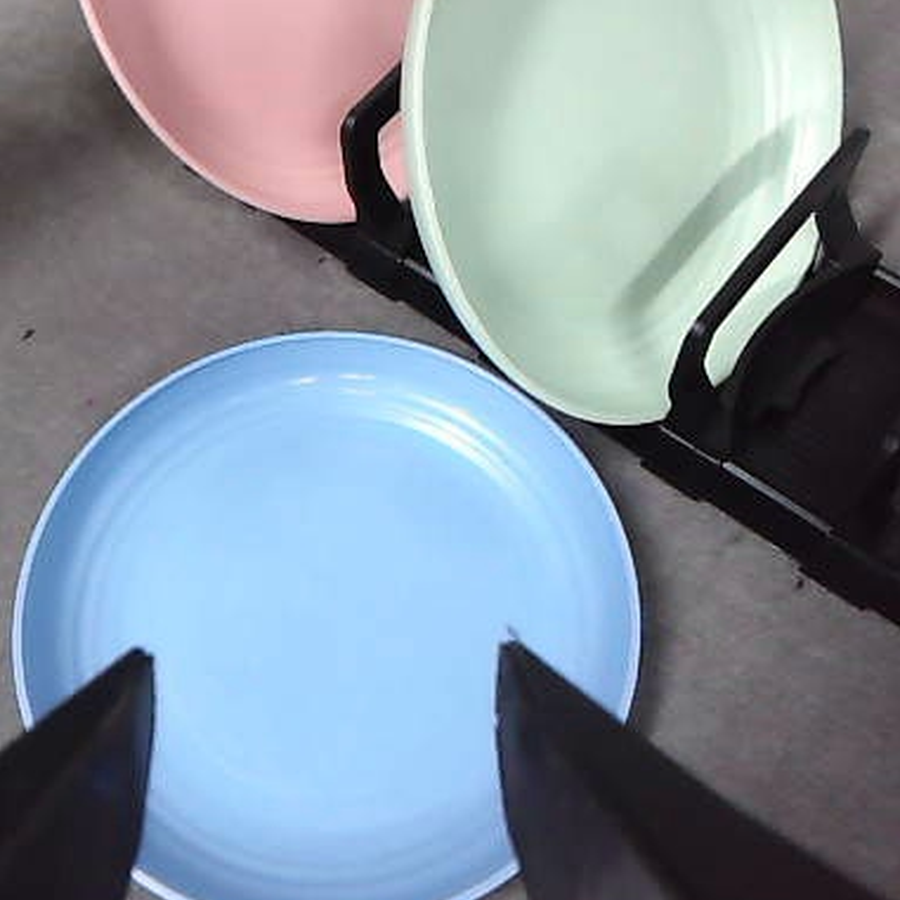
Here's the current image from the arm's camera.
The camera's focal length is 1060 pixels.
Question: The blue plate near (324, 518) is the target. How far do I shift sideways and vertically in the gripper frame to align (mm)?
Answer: Right by 2 millimetres, down by 95 millimetres.

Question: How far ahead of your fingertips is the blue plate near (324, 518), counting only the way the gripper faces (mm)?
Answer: ~236 millimetres.

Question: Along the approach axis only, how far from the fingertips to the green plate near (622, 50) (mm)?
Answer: ~286 millimetres.

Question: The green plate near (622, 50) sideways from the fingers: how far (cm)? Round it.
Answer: Right by 10 centimetres.

